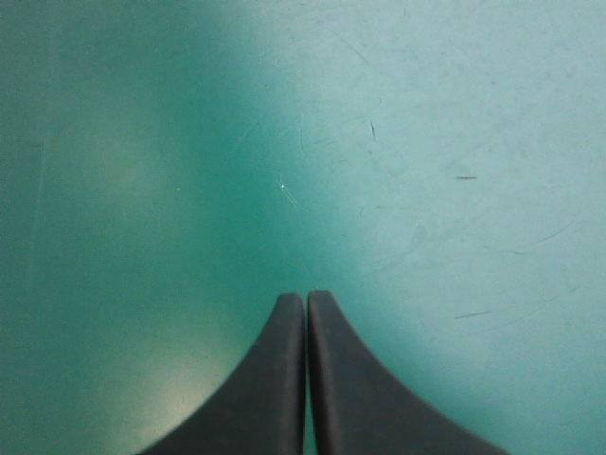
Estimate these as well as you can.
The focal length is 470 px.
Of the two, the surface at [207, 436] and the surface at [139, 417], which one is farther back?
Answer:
The surface at [139, 417].
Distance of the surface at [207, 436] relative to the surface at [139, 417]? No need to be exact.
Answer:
0.16 metres.
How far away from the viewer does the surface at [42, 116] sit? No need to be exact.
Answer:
0.25 metres.
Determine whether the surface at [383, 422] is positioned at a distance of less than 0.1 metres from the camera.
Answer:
Yes.
